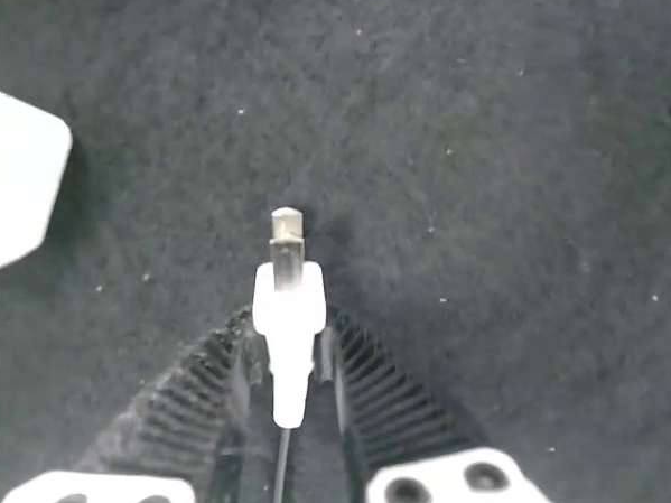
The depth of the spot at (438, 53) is 0.103 meters.
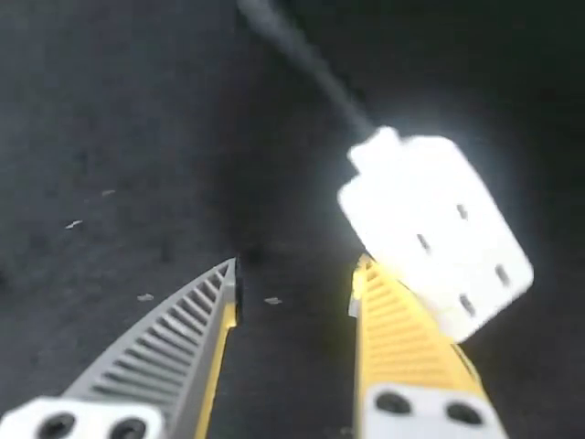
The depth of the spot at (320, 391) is 0.152 meters.
